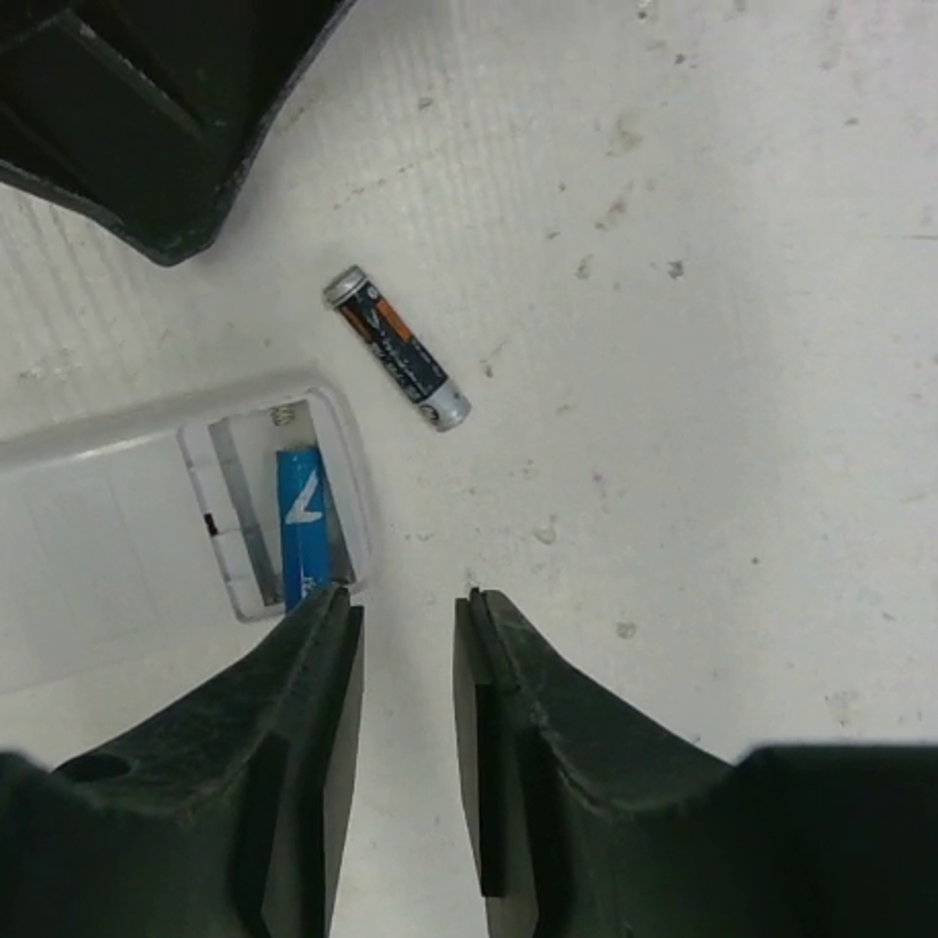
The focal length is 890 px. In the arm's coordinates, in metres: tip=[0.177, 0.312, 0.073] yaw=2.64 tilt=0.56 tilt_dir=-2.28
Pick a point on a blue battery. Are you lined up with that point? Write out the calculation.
Blue battery: pixel (306, 551)
Where the gripper would land: (373, 474)
Offset right in the image ≈ -0.016 m
Offset up in the image ≈ -0.011 m
Image right, in the arm's axes = (cos(yaw), sin(yaw)) = (cos(2.64), sin(2.64)) = (-0.877, 0.481)
Image up, in the arm's axes = (-sin(yaw), cos(yaw)) = (-0.481, -0.877)
Move = offset right · image right + offset up · image up = -0.016 · (-0.877, 0.481) + (-0.011) · (-0.481, -0.877) = (0.019, 0.002) m
New position = tip + move = (0.177, 0.312) + (0.019, 0.002) = (0.196, 0.314) m
Distance to move = √(0.019² + 0.002²) = 0.019 m
Lined up (within 0.02 m)? 0.019 < 0.02, so yes
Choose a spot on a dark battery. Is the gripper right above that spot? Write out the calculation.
Dark battery: pixel (355, 297)
Where the gripper would land: (373, 474)
Offset right in the image ≈ -0.004 m
Offset up in the image ≈ 0.042 m
Image right, in the arm's axes = (cos(yaw), sin(yaw)) = (cos(2.64), sin(2.64)) = (-0.877, 0.481)
Image up, in the arm's axes = (-sin(yaw), cos(yaw)) = (-0.481, -0.877)
Move = offset right · image right + offset up · image up = -0.004 · (-0.877, 0.481) + 0.042 · (-0.481, -0.877) = (-0.017, -0.039) m
New position = tip + move = (0.177, 0.312) + (-0.017, -0.039) = (0.160, 0.273) m
Distance to move = √((-0.017)² + (-0.039)²) = 0.043 m
Lined up (within 0.02 m)? 0.043 ≥ 0.02, so no
